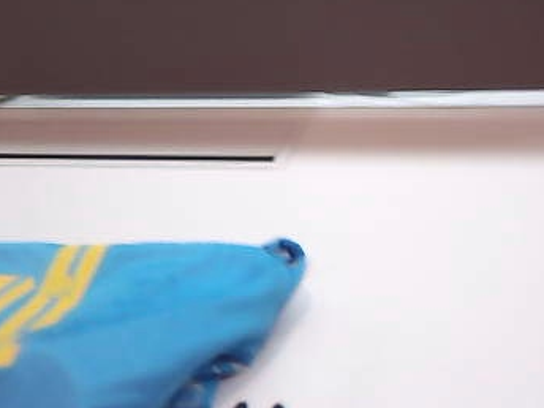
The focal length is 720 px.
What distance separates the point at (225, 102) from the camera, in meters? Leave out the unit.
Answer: 0.877
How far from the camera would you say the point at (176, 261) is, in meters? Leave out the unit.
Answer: 0.554
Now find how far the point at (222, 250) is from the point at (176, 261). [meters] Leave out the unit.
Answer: 0.035
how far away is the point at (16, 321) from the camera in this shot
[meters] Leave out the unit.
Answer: 0.521
